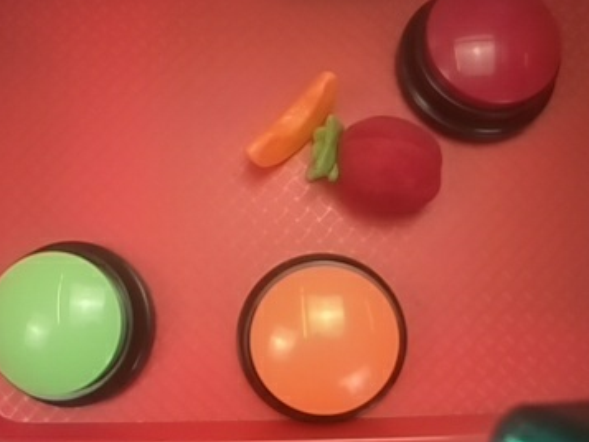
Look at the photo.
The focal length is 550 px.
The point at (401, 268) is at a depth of 12 inches.
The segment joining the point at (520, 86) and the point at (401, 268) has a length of 5 inches.
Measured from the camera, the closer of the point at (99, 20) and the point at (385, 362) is the point at (385, 362).
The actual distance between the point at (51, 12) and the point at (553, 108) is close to 12 inches.
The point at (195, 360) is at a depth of 12 inches.
